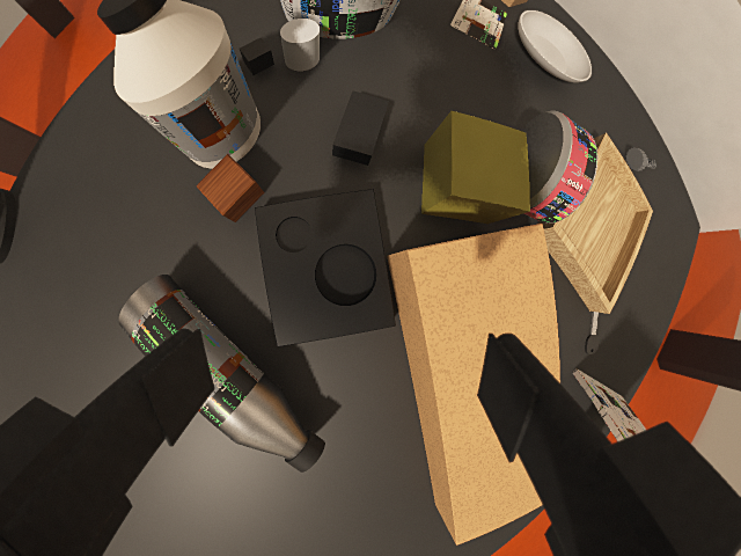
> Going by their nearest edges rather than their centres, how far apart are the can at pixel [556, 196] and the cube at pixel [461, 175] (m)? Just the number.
0.006
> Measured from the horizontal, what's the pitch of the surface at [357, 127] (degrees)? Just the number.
0
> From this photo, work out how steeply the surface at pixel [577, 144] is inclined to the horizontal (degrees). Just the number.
1
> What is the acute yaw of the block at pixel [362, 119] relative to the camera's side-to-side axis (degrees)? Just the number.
75
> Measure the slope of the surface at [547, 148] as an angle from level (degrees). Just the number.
90
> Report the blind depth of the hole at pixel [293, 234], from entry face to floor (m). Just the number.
0.004
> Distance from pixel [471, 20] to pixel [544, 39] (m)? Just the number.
0.100
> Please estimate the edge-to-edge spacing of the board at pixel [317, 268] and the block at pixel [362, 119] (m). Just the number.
0.023
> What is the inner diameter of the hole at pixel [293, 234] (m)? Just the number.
0.024
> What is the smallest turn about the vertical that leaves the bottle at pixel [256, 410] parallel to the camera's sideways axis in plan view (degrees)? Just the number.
44
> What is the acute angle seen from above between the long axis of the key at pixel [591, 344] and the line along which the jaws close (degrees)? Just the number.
87
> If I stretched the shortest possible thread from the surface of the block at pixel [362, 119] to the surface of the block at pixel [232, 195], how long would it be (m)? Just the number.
0.057
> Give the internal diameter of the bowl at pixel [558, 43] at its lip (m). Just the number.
0.099
